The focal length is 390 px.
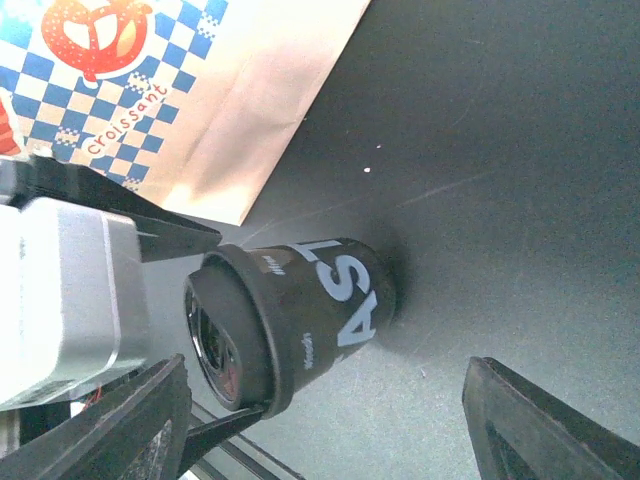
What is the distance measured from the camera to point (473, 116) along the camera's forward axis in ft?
0.754

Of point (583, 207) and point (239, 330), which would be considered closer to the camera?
point (239, 330)

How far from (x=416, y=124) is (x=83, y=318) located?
0.225 m

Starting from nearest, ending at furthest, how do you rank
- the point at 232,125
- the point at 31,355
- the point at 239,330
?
1. the point at 31,355
2. the point at 239,330
3. the point at 232,125

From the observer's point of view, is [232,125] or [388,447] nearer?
[388,447]

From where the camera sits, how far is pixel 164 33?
8.58 inches

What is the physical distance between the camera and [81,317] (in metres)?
0.085

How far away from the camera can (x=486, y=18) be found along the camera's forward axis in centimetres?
23.1

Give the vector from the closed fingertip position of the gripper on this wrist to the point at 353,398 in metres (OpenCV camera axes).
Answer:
(0.022, 0.071, 0.163)

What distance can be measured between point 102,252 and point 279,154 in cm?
24.8

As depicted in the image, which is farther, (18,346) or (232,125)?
(232,125)

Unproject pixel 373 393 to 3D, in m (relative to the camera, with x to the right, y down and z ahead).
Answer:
(0.037, 0.097, 0.250)

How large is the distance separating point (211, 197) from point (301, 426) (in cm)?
19.0

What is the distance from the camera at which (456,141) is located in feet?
0.770

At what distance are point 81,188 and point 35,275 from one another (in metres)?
0.087

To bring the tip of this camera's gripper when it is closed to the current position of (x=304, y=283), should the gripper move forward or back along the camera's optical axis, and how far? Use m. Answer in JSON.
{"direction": "forward", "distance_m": 0.090}

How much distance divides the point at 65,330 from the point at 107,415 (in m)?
0.025

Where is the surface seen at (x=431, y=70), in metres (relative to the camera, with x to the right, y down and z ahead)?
(0.075, -0.110, 0.251)

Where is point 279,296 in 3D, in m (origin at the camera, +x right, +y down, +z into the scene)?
(-0.016, 0.024, 0.173)

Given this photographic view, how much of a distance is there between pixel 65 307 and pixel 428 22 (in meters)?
0.267

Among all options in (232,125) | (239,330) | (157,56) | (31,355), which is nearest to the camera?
(31,355)

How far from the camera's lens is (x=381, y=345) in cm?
25.0

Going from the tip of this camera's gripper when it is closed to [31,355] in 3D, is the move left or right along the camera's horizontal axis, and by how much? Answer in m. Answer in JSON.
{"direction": "left", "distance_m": 0.064}

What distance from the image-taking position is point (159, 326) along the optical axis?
0.428 m

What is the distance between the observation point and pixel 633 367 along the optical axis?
0.170 metres

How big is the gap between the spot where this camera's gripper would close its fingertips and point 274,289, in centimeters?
8.1

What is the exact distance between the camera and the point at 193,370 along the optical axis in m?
0.376
